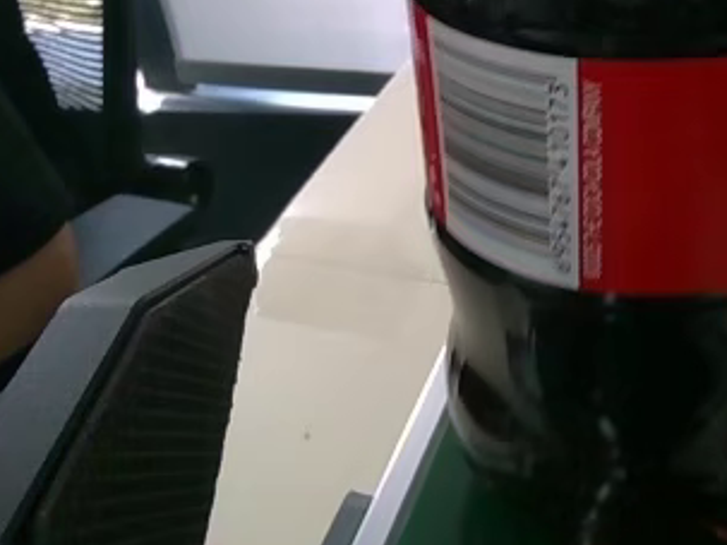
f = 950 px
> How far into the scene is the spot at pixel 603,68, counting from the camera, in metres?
It's about 0.105 metres away.
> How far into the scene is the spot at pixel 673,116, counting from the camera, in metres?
It's about 0.106 metres away.
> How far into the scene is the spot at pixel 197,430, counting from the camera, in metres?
It's about 0.087 metres away.
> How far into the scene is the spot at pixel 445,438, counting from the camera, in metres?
It's about 0.185 metres away.
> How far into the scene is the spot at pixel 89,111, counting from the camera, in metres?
It's about 0.720 metres away.
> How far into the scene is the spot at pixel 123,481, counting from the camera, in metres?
It's about 0.073 metres away.
